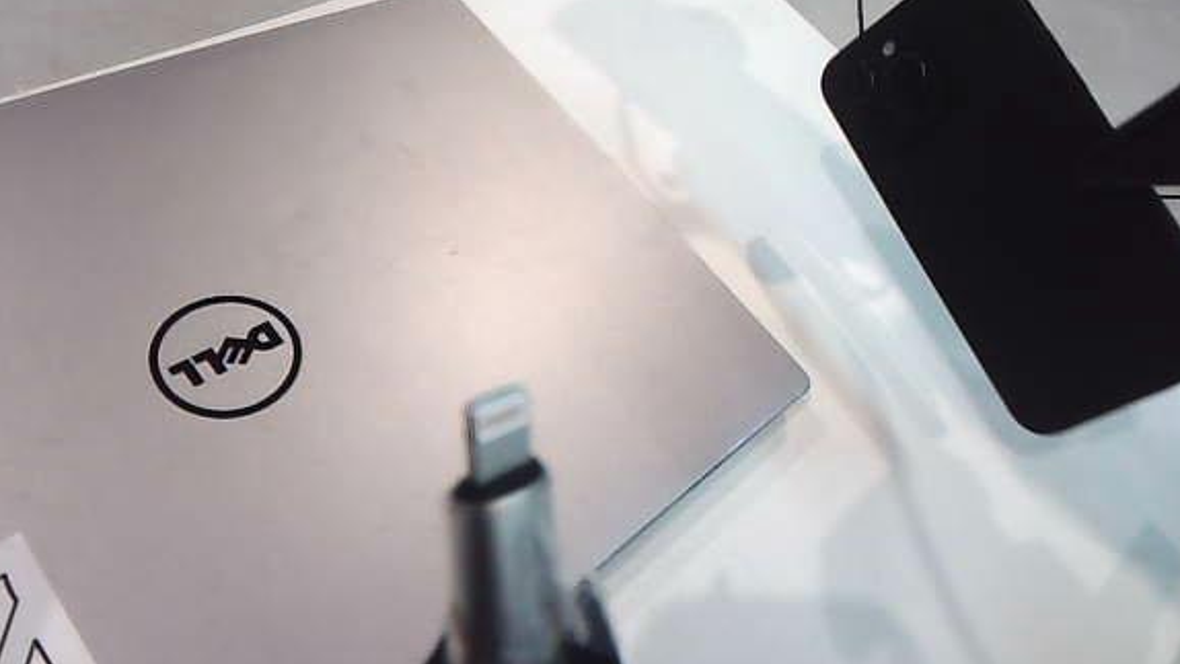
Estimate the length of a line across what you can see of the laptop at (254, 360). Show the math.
Real span ~ 22.9 cm
Opposite edges: (32, 545), (559, 108)
Span in pixels = sqrt((559 - 32)**2 + (545 - 108)**2) = 685 px
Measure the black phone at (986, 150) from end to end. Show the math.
Real span ~ 15.6 cm
Opposite edges: (895, 8), (1144, 396)
Span in pixels = sqrt((1144 - 895)**2 + (396 - 8)**2) = 461 px
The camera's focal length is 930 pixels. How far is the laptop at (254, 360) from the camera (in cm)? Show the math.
Depth = focal length * real span / span in pixels = 930 * 22.9 / 685 = 31.1 cm
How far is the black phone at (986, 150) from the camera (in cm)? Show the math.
Depth = focal length * real span / span in pixels = 930 * 15.6 / 461 = 31.5 cm
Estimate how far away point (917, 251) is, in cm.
35.7
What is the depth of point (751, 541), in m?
0.314
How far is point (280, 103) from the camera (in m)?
0.332
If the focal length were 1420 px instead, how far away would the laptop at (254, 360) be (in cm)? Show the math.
Depth = focal length * real span / span in pixels = 1420 * 22.9 / 685 = 47.5 cm
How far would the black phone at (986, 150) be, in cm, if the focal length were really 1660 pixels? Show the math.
Depth = focal length * real span / span in pixels = 1660 * 15.6 / 461 = 56.2 cm
